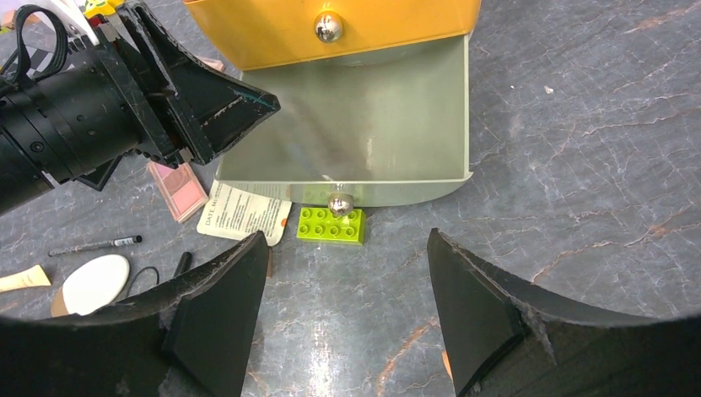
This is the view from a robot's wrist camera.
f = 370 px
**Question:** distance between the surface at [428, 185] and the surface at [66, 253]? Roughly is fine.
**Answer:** I get 475 mm.

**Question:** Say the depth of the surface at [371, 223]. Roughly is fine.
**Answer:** I'd estimate 363 mm.

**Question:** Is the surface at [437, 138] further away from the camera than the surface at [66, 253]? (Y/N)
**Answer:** N.

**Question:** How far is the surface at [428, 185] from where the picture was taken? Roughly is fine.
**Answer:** Roughly 270 mm from the viewpoint.

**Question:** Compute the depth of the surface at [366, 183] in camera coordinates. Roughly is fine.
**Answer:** I'd estimate 283 mm.

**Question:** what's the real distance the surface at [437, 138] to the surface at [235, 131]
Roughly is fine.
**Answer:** Approximately 172 mm.

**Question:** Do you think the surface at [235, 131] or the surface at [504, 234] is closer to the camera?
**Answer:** The surface at [235, 131].

